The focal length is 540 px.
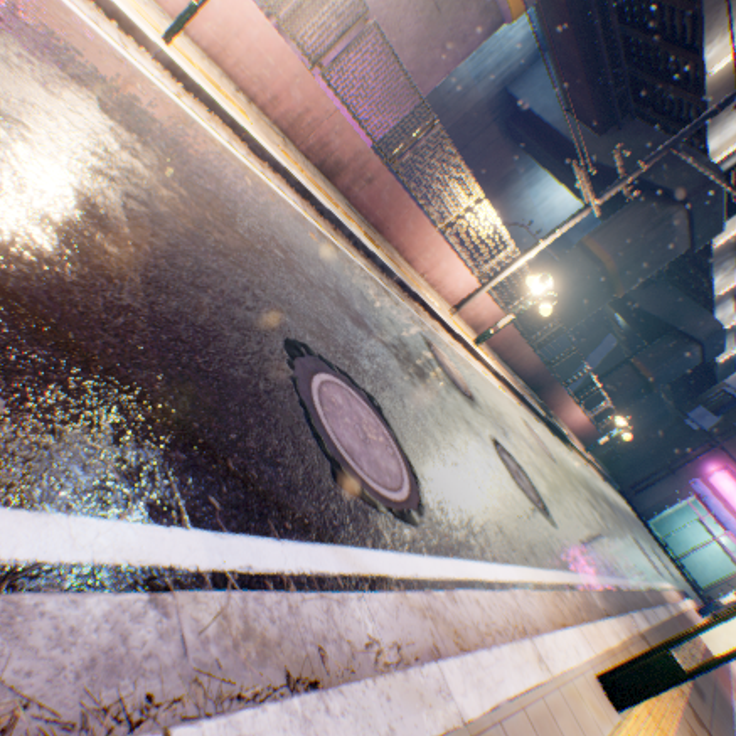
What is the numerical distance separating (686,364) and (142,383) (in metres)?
35.0

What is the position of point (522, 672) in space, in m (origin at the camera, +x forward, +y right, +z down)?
(2.90, 0.79, 1.58)

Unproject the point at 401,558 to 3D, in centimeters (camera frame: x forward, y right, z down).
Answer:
(308, 18, 106)

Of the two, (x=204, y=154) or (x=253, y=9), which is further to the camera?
(x=253, y=9)

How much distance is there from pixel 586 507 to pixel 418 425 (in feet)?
30.7

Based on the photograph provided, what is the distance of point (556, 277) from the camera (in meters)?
20.6

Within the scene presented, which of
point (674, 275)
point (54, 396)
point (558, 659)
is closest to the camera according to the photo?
point (54, 396)

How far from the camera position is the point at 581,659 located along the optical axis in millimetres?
3945

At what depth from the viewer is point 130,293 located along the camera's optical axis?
2446mm

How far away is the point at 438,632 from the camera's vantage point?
2852mm

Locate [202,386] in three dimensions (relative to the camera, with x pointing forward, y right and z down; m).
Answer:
(2.47, -0.78, 0.08)

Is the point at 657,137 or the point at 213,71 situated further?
the point at 657,137

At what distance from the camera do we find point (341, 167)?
1001 centimetres

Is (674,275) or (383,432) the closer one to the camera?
(383,432)

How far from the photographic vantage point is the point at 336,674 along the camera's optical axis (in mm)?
1978

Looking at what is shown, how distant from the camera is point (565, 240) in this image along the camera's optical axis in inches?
1427

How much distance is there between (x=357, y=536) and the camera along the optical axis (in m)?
2.81

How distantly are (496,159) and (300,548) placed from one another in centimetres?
2769

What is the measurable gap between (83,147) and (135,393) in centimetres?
184

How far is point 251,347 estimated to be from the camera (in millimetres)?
3185

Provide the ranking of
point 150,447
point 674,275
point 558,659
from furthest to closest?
1. point 674,275
2. point 558,659
3. point 150,447

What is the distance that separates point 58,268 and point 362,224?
29.2ft

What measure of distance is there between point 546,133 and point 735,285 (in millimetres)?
12966
